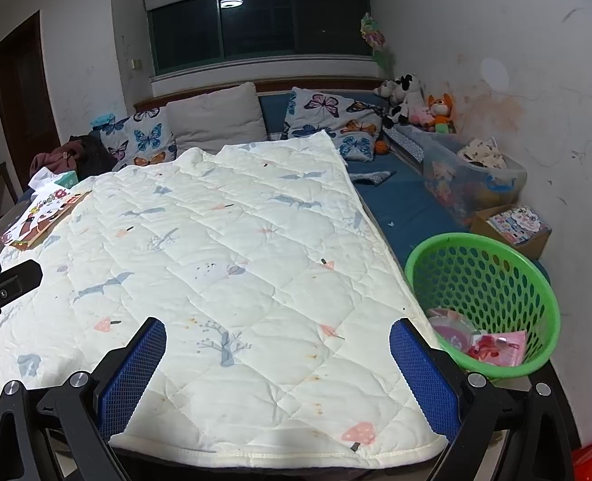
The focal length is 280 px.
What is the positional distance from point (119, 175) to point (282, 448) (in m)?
0.777

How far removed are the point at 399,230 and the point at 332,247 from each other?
635mm

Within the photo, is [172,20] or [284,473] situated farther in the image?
[172,20]

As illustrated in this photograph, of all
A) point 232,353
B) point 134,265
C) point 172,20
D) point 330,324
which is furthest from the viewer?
point 172,20

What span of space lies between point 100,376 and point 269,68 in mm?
2512

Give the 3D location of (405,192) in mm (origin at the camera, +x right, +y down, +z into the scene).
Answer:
(474, -204, 1123)

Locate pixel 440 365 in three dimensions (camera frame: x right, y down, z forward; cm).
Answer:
(4.8, 4.0, 7.5)

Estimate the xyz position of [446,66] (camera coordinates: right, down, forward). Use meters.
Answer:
(0.831, -0.932, 1.118)

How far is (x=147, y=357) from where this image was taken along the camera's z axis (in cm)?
8.6

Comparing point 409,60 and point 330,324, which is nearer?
point 330,324

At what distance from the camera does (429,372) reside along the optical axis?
7.6 cm

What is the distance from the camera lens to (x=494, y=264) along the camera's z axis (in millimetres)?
399

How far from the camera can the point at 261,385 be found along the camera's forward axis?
20.5cm

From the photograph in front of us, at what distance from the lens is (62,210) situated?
1.666ft

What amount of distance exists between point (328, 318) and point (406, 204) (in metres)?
0.906

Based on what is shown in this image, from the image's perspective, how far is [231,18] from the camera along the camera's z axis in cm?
185.5

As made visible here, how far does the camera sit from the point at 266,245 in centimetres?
36.1

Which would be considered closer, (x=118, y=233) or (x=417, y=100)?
(x=118, y=233)

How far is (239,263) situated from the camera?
334 millimetres

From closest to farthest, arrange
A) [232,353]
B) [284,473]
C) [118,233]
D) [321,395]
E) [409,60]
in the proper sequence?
[284,473]
[321,395]
[232,353]
[118,233]
[409,60]

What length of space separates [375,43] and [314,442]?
205.8 cm

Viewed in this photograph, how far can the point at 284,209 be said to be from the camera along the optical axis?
0.435 metres

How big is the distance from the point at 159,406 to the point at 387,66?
2.442 metres
